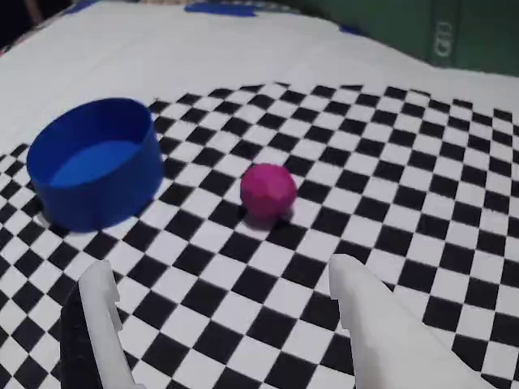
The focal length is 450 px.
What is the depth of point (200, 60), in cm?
43.1
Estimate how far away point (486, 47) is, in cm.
39.3
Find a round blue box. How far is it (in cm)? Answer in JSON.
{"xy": [94, 161], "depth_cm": 31.6}
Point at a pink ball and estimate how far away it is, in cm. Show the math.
Position in the image: (269, 190)
Edges: (241, 191), (296, 191)
Size in pixels = 296 - 241 = 55 px
Actual size: about 3.2 cm
Depth = focal length * actual size / size in pixels = 450 * 3.2 / 55 = 26.2 cm
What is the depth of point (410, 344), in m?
0.075
